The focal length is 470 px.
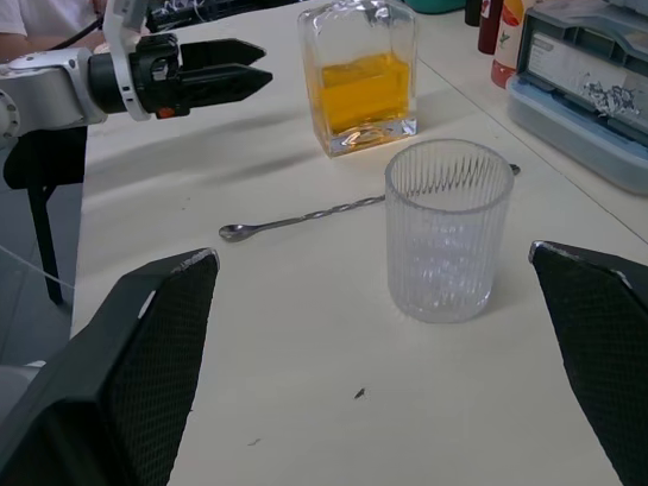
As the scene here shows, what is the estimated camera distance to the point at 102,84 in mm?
371

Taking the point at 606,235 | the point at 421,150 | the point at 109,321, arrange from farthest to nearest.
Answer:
1. the point at 606,235
2. the point at 421,150
3. the point at 109,321

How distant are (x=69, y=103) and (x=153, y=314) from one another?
37.4cm

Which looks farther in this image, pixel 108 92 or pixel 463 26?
pixel 463 26

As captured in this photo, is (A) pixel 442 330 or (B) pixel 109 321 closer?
(B) pixel 109 321

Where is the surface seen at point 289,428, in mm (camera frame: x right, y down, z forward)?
(-18, 99, 251)

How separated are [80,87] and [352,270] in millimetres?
262

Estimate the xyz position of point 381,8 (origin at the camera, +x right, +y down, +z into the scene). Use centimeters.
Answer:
(4.7, -19.5, 37.8)

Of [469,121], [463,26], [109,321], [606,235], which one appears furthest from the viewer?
[463,26]

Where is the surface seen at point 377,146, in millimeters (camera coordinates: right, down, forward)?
(50, -91, 437)

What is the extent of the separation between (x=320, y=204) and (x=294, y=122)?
135 mm

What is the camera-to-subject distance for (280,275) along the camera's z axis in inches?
12.98

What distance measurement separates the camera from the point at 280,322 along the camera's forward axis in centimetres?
30.2

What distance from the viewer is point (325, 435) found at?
24.7 cm

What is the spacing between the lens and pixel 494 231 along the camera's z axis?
9.56 inches

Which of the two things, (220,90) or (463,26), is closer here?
(220,90)

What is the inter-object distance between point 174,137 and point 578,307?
0.46 m

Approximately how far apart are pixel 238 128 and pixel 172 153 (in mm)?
71

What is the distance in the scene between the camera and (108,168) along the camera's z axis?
17.48 inches

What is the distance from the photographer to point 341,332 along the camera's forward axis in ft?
0.96

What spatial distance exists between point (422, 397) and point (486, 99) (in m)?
0.34

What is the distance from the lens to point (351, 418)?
252 millimetres

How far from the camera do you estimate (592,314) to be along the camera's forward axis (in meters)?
0.08
